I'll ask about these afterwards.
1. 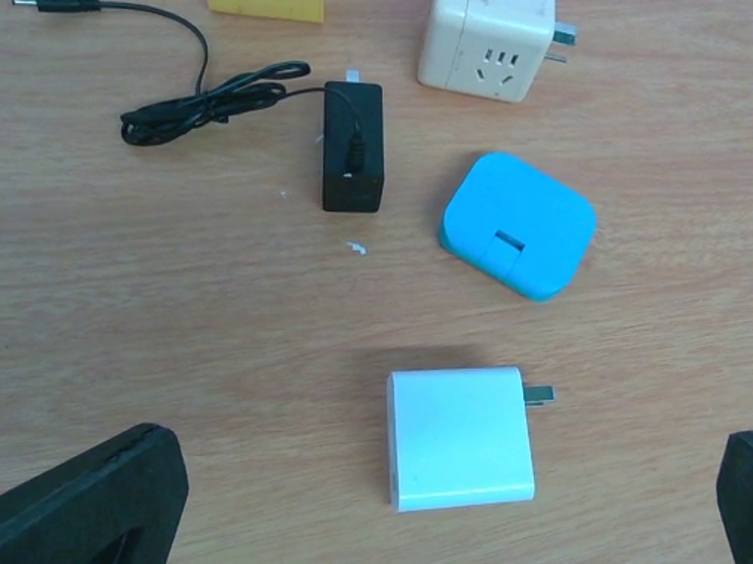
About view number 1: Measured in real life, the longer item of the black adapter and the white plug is the white plug.
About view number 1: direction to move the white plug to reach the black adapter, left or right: left
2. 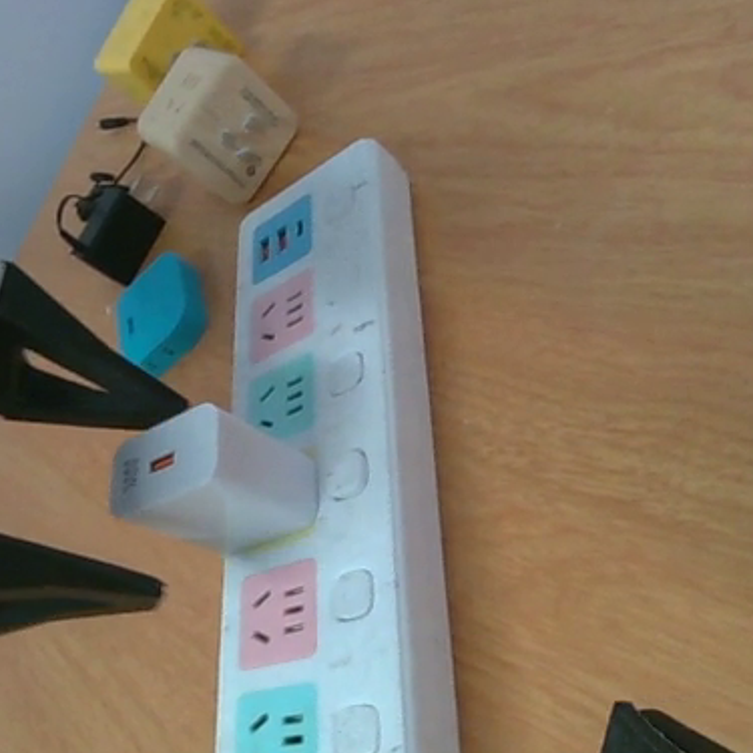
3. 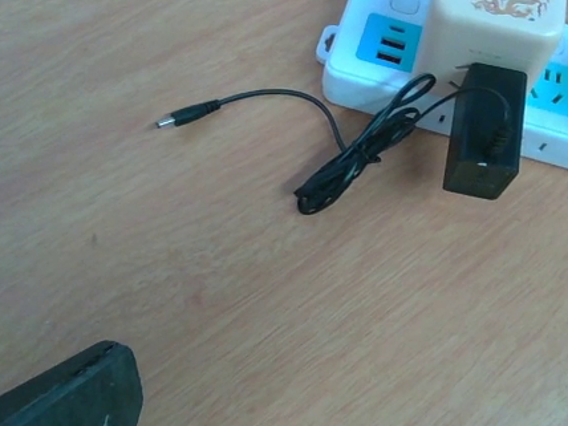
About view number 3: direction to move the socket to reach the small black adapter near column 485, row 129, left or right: right
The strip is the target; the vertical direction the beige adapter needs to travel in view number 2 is down.
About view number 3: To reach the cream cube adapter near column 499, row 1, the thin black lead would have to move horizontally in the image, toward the right.
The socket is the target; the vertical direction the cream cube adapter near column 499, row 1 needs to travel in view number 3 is down.
